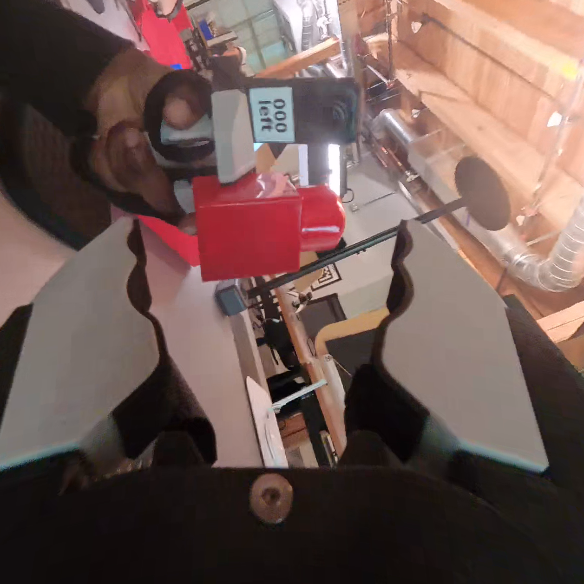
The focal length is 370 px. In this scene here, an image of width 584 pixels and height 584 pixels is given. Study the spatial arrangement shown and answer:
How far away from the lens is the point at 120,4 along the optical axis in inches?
39.04

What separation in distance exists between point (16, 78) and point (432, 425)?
31.2 cm

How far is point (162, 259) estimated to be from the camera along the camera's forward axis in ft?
1.741

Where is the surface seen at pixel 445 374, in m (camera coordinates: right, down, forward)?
(0.029, 0.015, 0.077)

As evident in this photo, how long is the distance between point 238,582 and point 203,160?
189 millimetres

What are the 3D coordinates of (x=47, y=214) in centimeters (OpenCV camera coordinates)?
(-19.6, -6.4, 27.9)

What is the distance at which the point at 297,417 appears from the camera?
296.4cm

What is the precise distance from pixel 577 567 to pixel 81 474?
7.0 cm

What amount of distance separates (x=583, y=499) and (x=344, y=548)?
0.037 meters

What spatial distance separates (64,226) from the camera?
296mm

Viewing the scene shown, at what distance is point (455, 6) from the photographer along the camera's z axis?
308.9 centimetres

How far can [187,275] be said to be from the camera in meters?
0.616

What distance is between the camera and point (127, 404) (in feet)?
0.221

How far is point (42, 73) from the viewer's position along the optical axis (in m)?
0.222

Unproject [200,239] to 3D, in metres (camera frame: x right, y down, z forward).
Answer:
(-0.034, -0.020, 0.131)

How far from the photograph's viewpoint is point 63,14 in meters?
0.219
